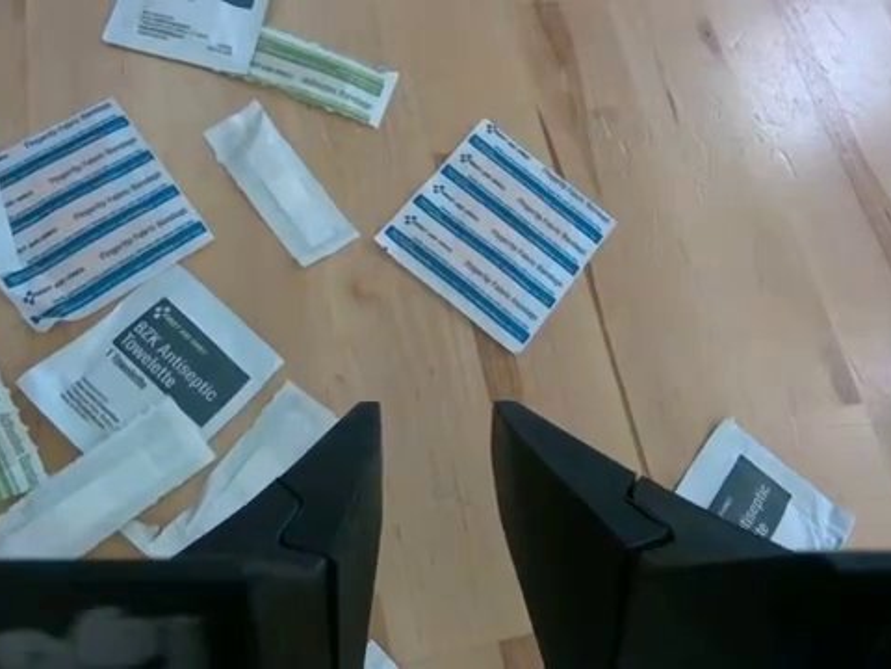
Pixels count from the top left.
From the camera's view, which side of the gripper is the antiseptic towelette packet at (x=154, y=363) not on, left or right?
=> right
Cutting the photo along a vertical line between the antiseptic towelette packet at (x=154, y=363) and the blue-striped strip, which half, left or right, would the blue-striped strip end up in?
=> right
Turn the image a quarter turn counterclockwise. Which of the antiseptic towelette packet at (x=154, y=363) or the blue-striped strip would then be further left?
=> the blue-striped strip
